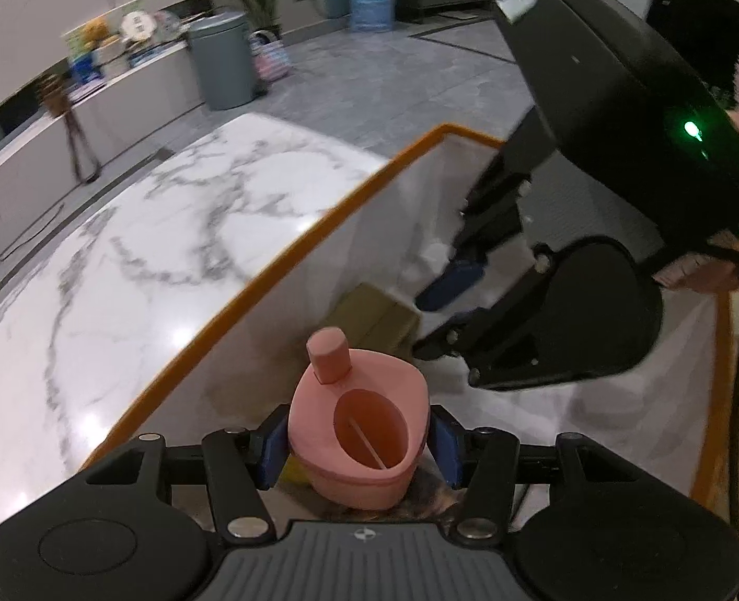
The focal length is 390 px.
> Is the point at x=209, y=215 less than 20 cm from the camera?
no
